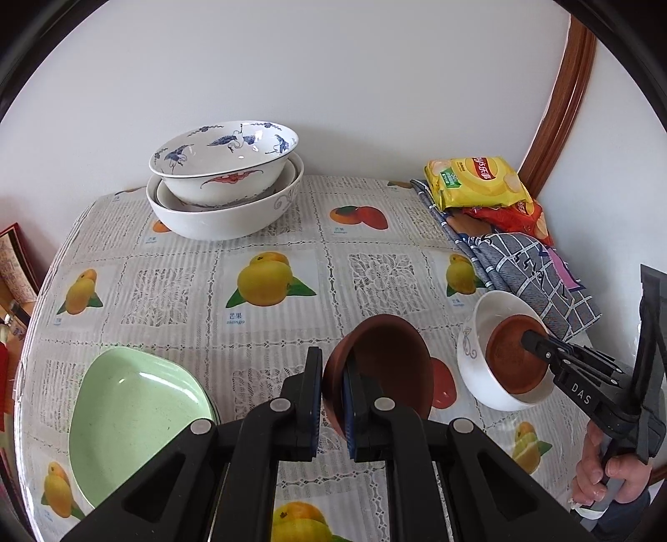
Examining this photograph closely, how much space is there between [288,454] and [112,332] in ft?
0.80

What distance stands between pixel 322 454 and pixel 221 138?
15.76 inches

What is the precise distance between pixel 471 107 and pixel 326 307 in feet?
1.55

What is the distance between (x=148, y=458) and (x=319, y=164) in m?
0.46

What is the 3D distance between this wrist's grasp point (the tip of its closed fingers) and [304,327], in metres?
0.11

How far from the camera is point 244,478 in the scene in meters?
0.04

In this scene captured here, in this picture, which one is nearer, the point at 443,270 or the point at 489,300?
the point at 489,300

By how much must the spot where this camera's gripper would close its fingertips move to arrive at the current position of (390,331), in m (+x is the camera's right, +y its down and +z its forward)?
(0.030, -0.015, -0.008)

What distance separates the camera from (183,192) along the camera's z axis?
0.22 m

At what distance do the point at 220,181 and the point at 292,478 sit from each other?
261mm

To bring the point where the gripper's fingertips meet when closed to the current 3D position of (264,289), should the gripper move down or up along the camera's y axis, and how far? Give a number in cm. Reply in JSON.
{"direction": "up", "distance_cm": 3.6}

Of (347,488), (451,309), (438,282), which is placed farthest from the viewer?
(438,282)

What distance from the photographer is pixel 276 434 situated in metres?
0.07

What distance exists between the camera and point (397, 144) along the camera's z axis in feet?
1.31

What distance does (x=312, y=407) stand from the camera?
7.5 cm

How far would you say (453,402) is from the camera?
207 millimetres

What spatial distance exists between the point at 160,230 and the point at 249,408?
0.25 metres

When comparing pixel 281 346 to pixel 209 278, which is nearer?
pixel 281 346

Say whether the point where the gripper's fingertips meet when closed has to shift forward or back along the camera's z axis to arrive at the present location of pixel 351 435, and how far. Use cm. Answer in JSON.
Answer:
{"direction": "back", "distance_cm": 6.2}

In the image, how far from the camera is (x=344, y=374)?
98 millimetres

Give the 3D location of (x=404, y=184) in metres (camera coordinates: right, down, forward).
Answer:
(0.144, -0.201, 0.445)

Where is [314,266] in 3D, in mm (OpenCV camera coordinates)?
(-16, -26, 275)

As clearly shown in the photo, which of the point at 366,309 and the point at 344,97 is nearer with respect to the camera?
the point at 366,309

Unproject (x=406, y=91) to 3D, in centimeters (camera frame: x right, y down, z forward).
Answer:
(12.9, -33.3, 32.1)

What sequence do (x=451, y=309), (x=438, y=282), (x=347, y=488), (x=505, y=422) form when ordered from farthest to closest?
1. (x=438, y=282)
2. (x=451, y=309)
3. (x=505, y=422)
4. (x=347, y=488)

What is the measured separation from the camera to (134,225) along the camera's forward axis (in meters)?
0.28

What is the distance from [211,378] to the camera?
19.1 cm
